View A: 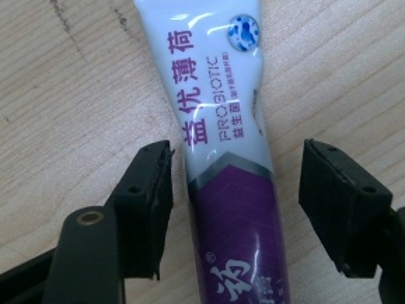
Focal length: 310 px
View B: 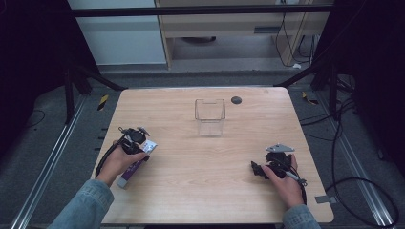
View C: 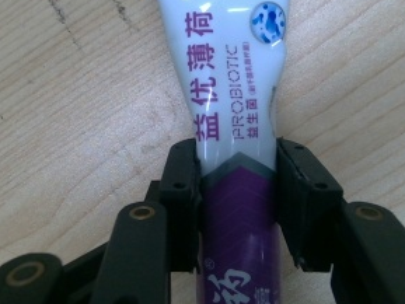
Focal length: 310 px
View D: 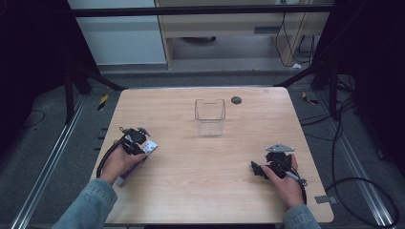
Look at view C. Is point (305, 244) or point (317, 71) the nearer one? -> point (305, 244)
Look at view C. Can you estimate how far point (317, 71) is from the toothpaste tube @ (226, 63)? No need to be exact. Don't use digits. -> forty-five millimetres
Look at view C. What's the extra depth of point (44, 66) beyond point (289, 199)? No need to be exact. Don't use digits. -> thirty-seven millimetres
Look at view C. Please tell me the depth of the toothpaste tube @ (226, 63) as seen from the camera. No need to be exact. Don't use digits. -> eighty millimetres
